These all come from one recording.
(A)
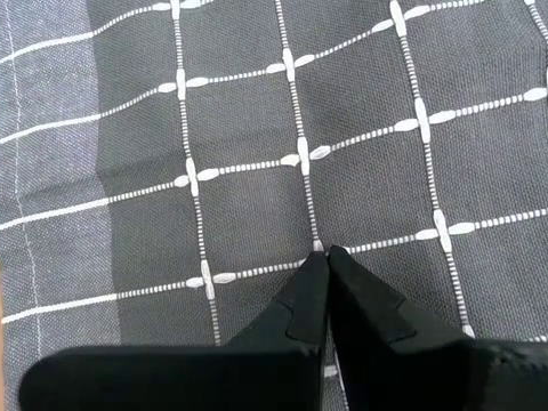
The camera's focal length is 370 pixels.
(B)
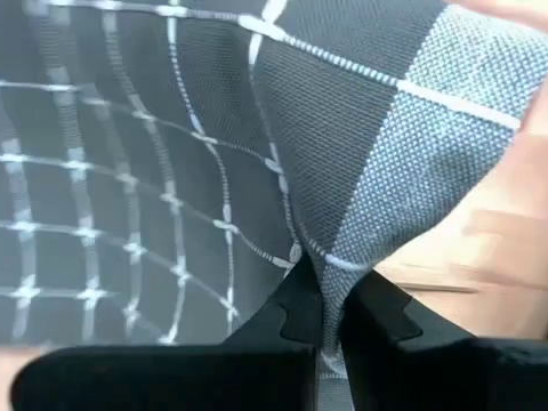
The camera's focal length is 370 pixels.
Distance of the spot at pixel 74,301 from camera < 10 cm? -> nope
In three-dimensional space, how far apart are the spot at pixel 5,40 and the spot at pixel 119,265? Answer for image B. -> roughly 11.6 cm
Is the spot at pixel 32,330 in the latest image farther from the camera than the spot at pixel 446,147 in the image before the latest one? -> yep
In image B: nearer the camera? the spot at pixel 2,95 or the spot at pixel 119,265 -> the spot at pixel 2,95
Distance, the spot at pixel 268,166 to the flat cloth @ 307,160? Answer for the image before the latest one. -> roughly 1.2 cm
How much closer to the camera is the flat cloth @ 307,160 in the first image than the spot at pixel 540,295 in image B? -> 9.9 cm
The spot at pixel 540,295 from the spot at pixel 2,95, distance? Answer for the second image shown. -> roughly 30.9 cm
